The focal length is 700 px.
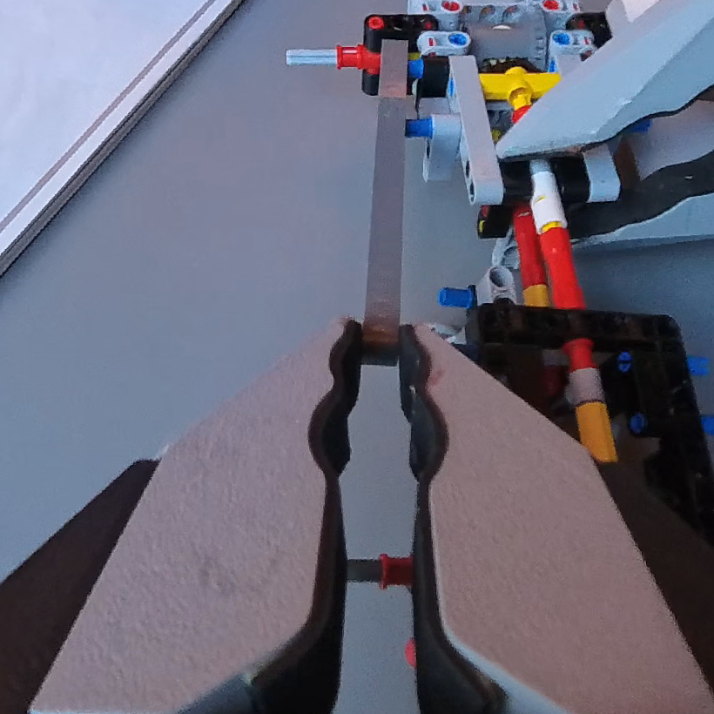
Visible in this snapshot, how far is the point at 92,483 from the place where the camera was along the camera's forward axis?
19.4cm

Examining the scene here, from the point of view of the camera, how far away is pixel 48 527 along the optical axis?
18.7cm

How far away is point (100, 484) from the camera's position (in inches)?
7.63

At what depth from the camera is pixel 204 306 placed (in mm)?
220

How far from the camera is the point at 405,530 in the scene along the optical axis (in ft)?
0.64

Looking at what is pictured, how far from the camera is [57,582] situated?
0.08m

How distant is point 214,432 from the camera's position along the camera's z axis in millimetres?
101

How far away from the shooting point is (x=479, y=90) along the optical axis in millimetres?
206
